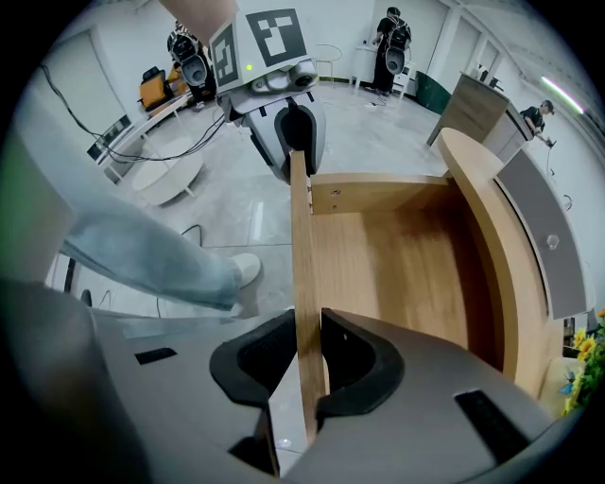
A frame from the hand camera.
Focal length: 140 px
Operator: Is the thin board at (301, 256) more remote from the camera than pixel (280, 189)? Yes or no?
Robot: no
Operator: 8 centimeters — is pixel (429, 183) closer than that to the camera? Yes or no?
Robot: no
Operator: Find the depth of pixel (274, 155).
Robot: Roughly 14.5 centimeters.
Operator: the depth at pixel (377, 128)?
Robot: It's about 100.1 centimeters away.
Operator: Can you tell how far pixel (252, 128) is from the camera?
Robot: 12.3 centimeters, roughly.
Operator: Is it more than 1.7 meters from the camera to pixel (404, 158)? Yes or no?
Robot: no
